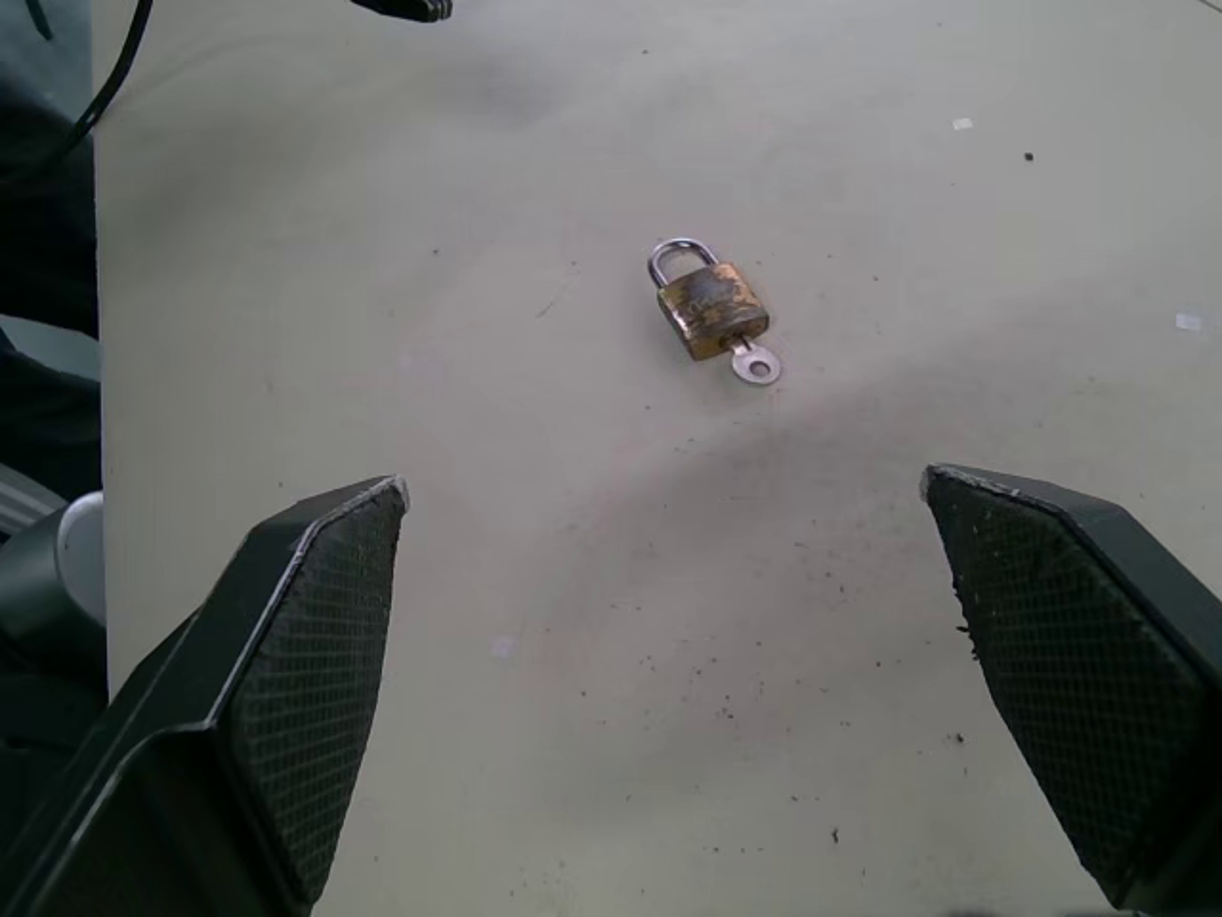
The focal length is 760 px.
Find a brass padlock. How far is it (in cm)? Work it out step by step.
Location: (715, 314)
Opposite edges: (680, 335), (751, 291)
Apparent size = √((751 − 680)² + (335 − 291)²) = 84 px
True size ≈ 2.4 cm
Distance from the camera = focal length × true size / apparent size = 760 × 2.4 / 84 = 21.7 cm
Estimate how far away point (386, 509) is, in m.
0.094
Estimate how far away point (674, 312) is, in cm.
21.0
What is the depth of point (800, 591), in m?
0.167
